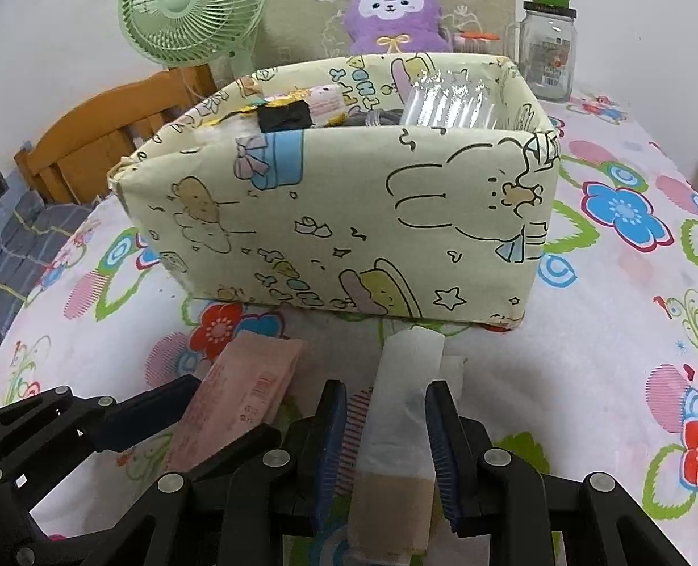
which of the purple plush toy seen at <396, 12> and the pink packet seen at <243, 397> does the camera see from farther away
Looks like the purple plush toy.
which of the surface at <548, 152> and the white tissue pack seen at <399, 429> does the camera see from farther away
Looks like the white tissue pack seen at <399, 429>.
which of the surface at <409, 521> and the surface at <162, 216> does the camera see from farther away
Looks like the surface at <162, 216>.
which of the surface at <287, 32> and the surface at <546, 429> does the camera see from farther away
Looks like the surface at <287, 32>.
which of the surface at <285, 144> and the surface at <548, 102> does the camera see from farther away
Looks like the surface at <548, 102>.
